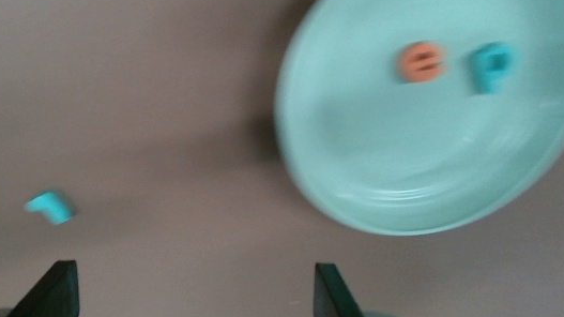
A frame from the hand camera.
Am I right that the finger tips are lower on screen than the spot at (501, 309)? No
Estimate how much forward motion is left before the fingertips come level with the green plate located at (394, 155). Approximately 13.0 centimeters
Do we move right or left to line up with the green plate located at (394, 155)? Right
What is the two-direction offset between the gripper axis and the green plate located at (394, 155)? Right 13.0 centimeters / up 2.1 centimeters
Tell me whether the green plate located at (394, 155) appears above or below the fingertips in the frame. Above
